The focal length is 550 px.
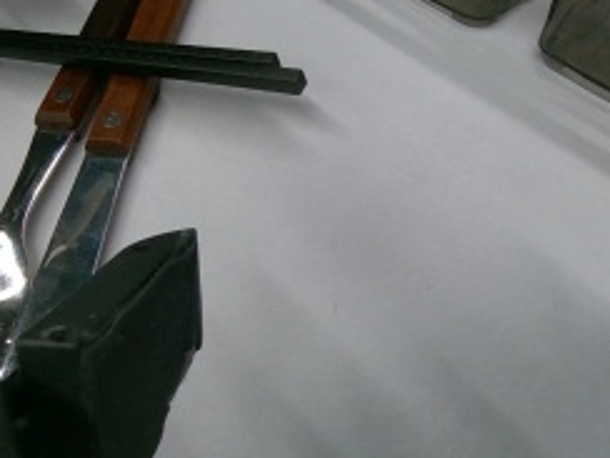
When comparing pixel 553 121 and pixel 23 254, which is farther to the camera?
pixel 553 121

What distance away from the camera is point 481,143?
0.559 ft

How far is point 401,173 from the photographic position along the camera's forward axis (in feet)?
0.542

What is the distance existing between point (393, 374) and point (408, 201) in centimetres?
5.3

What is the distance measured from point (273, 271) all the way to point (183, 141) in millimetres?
58

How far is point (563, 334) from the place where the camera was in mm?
131

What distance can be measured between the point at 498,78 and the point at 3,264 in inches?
6.50

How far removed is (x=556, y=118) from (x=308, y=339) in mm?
112

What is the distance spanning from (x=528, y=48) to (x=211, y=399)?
16.5 centimetres

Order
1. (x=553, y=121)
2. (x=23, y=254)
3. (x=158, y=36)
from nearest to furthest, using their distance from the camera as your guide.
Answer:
1. (x=23, y=254)
2. (x=553, y=121)
3. (x=158, y=36)

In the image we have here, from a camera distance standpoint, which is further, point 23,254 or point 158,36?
point 158,36

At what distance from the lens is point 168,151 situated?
17.7cm

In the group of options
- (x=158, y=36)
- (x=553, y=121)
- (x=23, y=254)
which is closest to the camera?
(x=23, y=254)

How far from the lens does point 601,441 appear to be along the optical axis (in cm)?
11.6

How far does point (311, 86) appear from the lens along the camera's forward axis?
191 mm

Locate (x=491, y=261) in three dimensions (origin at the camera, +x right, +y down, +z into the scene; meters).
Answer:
(0.051, 0.009, 0.145)

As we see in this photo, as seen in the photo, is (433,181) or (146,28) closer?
(433,181)

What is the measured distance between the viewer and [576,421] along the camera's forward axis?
0.391ft

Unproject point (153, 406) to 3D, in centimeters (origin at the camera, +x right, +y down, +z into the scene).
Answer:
(-2.0, 2.4, 7.7)

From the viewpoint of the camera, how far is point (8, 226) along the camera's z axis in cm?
15.8

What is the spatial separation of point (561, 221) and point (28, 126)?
0.562 feet

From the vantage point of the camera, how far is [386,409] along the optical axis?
12.5 cm

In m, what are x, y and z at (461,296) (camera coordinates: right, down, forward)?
(0.041, 0.018, 0.140)
